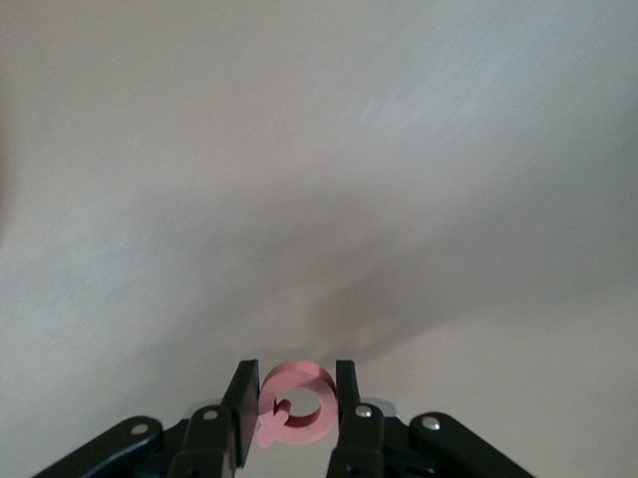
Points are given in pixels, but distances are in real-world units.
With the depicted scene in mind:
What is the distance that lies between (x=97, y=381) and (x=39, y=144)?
0.414 feet

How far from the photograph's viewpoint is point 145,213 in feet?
0.62

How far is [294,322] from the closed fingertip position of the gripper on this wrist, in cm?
3.7

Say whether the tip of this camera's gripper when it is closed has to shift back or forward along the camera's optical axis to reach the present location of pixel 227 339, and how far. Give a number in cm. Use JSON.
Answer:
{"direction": "forward", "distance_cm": 3.5}

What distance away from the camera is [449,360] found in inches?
7.71

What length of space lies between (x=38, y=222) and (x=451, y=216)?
205mm

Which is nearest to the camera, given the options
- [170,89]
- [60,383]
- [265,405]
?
[265,405]

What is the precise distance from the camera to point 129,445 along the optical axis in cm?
10.1

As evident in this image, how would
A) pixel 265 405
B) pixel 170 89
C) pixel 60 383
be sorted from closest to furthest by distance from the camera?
pixel 265 405, pixel 170 89, pixel 60 383

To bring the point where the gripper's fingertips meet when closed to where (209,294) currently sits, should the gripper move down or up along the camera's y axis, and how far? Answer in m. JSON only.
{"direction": "up", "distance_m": 0.032}

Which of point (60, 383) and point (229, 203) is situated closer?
point (229, 203)

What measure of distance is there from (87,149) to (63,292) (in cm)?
7.5

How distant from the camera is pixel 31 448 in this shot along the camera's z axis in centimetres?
21.5

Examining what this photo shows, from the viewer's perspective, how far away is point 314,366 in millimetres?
160

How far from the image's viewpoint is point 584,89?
17.1cm

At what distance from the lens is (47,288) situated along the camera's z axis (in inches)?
7.83

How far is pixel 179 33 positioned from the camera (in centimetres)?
17.5

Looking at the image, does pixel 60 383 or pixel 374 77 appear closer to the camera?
pixel 374 77

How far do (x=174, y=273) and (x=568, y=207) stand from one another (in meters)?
0.19

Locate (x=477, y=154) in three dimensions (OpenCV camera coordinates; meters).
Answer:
(0.072, -0.040, 0.178)

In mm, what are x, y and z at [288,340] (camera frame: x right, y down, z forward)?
(-17, 51, 198)

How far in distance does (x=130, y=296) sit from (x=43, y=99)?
0.10 metres

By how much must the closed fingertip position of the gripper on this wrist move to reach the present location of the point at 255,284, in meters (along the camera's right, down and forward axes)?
(-0.022, -0.038, 0.030)

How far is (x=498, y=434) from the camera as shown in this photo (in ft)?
0.66

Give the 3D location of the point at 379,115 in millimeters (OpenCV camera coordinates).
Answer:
(27, -58, 177)
